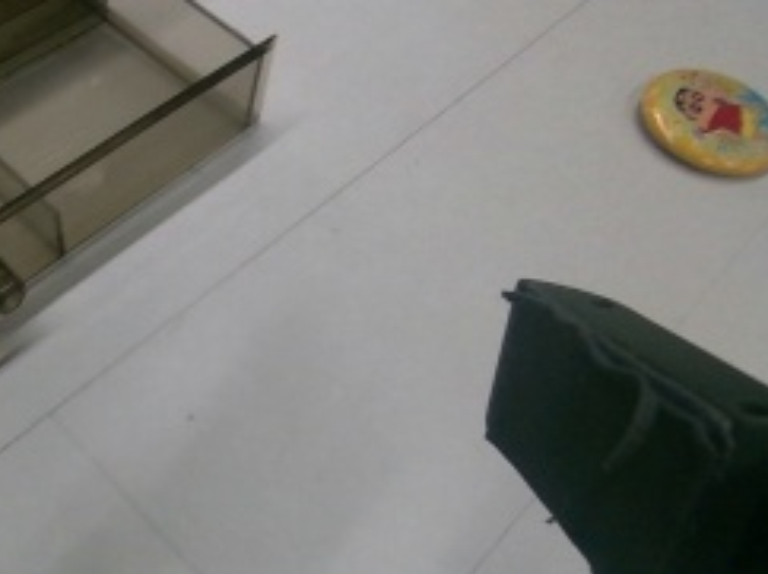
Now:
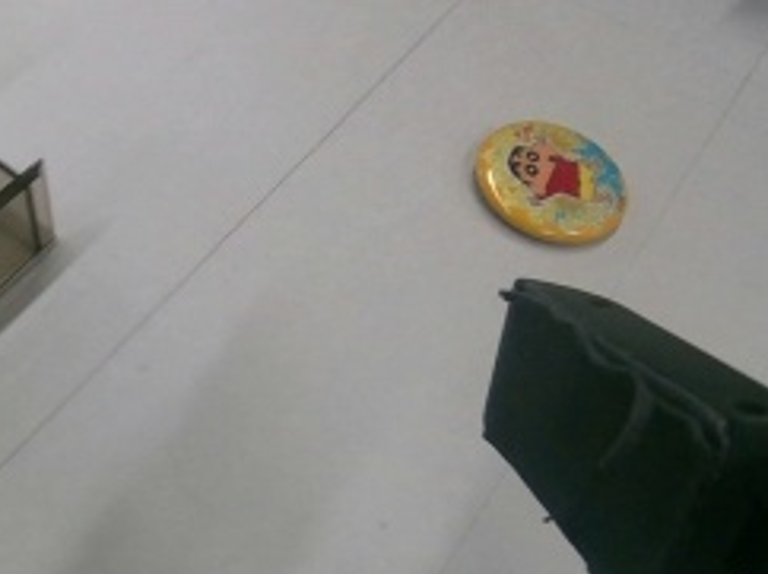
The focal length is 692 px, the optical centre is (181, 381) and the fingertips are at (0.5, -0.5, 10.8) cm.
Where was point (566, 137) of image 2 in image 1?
[730, 85]
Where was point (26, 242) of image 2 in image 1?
[236, 118]
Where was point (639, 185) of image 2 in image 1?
out of view
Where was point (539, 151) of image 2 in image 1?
[704, 93]
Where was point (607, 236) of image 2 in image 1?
[764, 172]
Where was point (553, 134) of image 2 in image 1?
[718, 81]
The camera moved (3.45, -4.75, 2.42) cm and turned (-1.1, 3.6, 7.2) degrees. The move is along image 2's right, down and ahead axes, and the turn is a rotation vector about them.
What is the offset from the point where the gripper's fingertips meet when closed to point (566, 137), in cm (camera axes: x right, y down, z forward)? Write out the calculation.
Same point in image 1: (730, 85)
Lens distortion: small
Corrected for the turn = (730, 85) rotated by (1.1, -3.6, -7.2) degrees = (627, 21)
Disparity in y = 21 - 137 = -116 px
Pixels from centre = 21 - 381 = -360 px
Depth = (focal length × move down - pixels from centre × move ahead) / disparity = (692 × (-4.75) - (-360) × 2.42) / (-116) = (-3287 - (-871.2)) / (-116) = -2415.8 / (-116) = 20.8 cm
Right of the camera ≈ 11.7 cm
Down from the camera ≈ -7.4 cm
Offset = (right, down, depth) - fingertips = (11.7, -7.4, 20.8) - (0.5, -0.5, 10.8) = (11.2, -6.9, 10.0) cm
Would the fingertips close on that exact spot? no
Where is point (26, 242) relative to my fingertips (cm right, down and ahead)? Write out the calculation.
Same point in image 1: (236, 118)
Lens distortion: small
Corrected for the turn = (236, 118) rotated by (1.1, -3.6, -7.2) degrees = (158, 101)
Disparity in y = 101 - 242 = -141 px
Pixels from centre = 101 - 381 = -280 px
Depth = (focal length × move down - pixels from centre × move ahead) / disparity = (692 × (-4.75) - (-280) × 2.42) / (-141) = (-3287 - (-677.6)) / (-141) = -2609.4 / (-141) = 18.5 cm
Right of the camera = (x - centre x) × depth / focal length = (26 - 181) × 18.5 / 692 = -4.1 cm
Down from the camera = (y - centre y) × depth / focal length = (242 - 381) × 18.5 / 692 = -3.7 cm
Offset = (right, down, depth) - fingertips = (-4.1, -3.7, 18.5) - (0.5, -0.5, 10.8) = (-4.6, -3.2, 7.7) cm
Would the fingertips close on that exact spot? no
